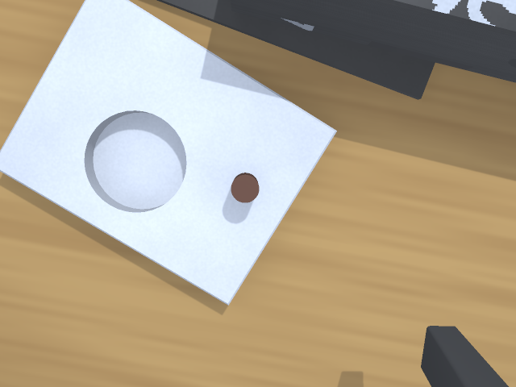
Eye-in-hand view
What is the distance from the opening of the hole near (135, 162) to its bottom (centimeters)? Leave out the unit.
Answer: 0.7
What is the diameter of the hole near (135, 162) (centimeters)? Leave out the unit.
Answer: 2.7
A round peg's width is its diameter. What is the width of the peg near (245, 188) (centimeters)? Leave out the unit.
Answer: 0.7
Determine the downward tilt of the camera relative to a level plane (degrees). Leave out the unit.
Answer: 84
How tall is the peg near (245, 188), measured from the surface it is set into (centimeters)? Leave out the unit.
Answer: 1.0
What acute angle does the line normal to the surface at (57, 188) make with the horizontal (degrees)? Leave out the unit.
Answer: 90
